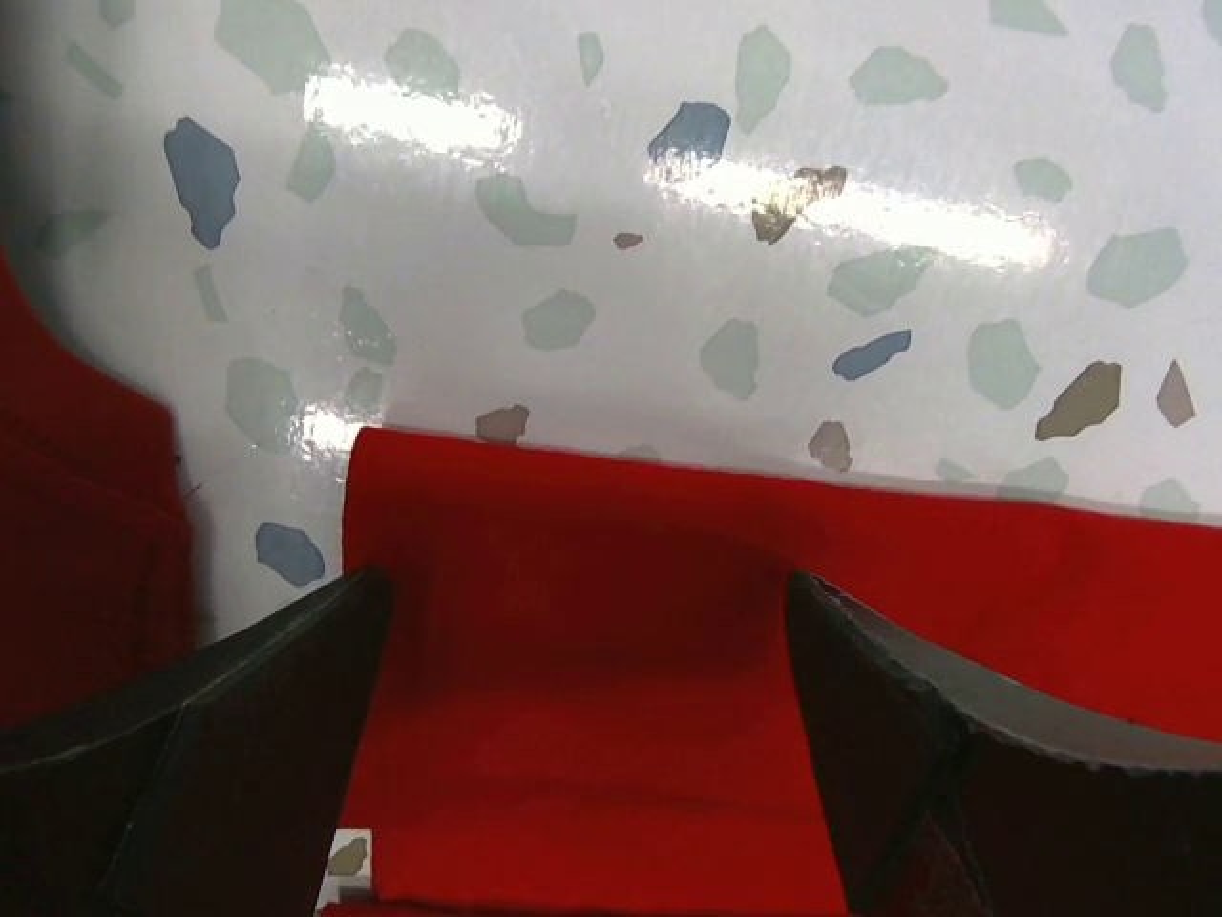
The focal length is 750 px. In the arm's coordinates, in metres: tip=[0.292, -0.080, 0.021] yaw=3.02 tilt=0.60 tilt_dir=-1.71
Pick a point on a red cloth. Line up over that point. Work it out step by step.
Red cloth: at (583, 744)
Spot straight below the gripper: (582, 579)
Error right in the picture ~ 0.000 m
Error up in the picture ~ -0.038 m
Picture right, in the arm's axes = (cos(yaw), sin(yaw)) = (cos(3.02), sin(3.02)) = (-0.993, 0.121)
Picture up, in the arm's axes = (-sin(yaw), cos(yaw)) = (-0.121, -0.993)
Move = error right * picture right + error up * picture up = 0.000 * (-0.993, 0.121) + (-0.038) * (-0.121, -0.993) = (0.005, 0.038) m
Target = tip + move = (0.292, -0.080) + (0.005, 0.038) = (0.297, -0.042) m
Length of the move = sqrt(0.005**2 + 0.038**2) = 0.038 m
Lined up already (within 0.02 m)? 0.038 >= 0.02, so no
